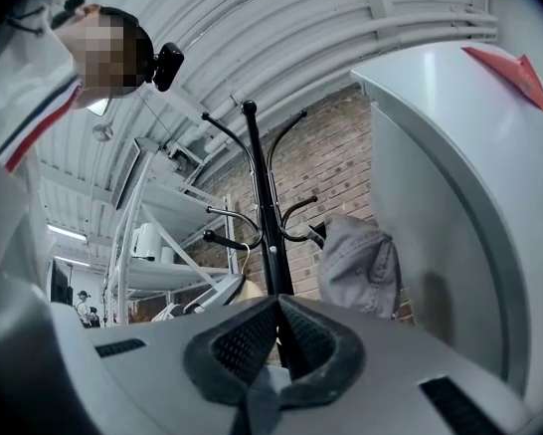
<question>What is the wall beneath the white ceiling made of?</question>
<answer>Brown bricks</answer>
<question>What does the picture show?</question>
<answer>A tilted wide-angle view past a dark gripper shows a black coat stand with a grey hat or cloth on it, a brick wall, white shelving, and a person at the upper left under a white ceiling.</answer>
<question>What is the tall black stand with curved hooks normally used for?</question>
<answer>It is used for hanging coats, hats and bags.</answer>
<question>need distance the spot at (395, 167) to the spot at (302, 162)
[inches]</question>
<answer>around 30.4 inches</answer>
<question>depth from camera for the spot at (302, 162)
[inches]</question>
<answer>around 38.3 inches</answer>
